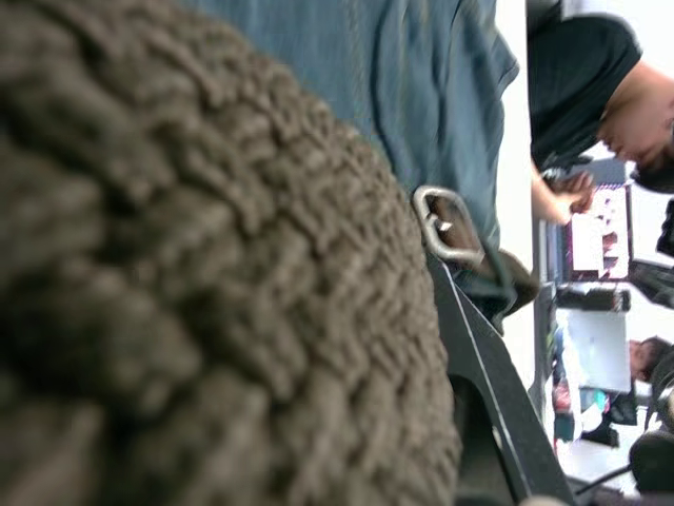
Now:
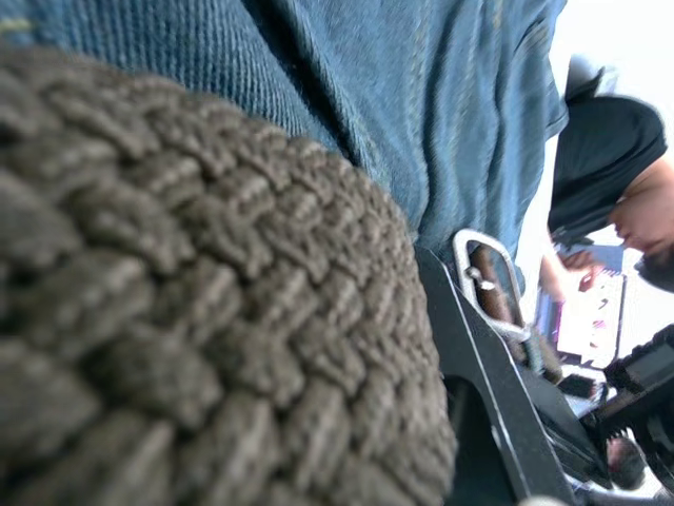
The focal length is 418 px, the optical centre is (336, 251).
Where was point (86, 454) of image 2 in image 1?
on the gripper
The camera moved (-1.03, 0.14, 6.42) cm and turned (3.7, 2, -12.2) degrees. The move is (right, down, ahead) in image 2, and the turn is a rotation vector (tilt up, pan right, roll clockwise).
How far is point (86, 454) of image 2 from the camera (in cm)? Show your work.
Same point in image 1: it moves with the camera, so can't triangulate
Depth by eye ≈ 3.5 cm
